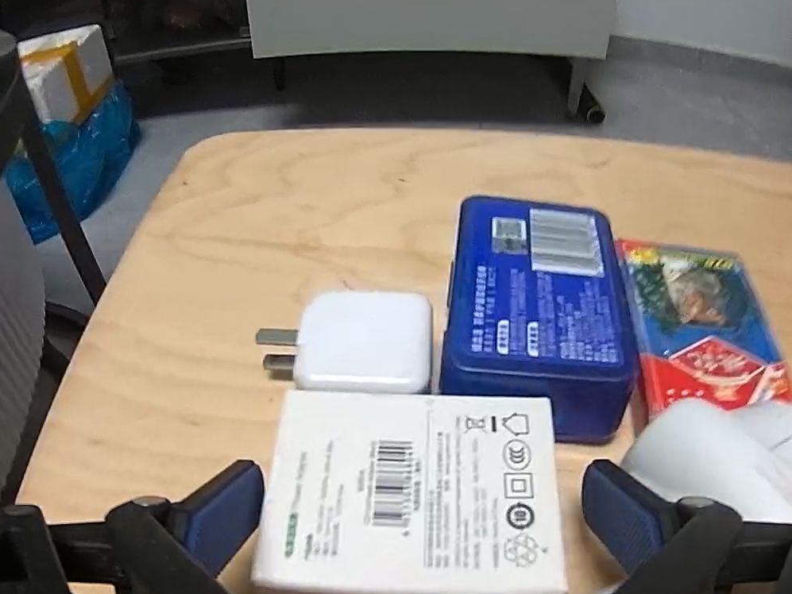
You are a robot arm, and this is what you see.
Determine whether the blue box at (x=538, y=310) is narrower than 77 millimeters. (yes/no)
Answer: yes
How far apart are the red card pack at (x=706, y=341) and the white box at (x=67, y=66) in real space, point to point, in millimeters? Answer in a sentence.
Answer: Between the red card pack at (x=706, y=341) and the white box at (x=67, y=66), the distance is 1013 millimeters.
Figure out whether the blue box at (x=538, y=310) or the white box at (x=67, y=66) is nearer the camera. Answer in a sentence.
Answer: Between the blue box at (x=538, y=310) and the white box at (x=67, y=66), the nearer to the camera turns out to be the blue box.
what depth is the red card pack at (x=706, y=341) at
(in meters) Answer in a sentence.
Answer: Looking through the camera, the red card pack at (x=706, y=341) is about 0.195 meters away.
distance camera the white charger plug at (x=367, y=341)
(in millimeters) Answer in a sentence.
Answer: In this image, the depth of the white charger plug at (x=367, y=341) is roughly 180 millimeters.
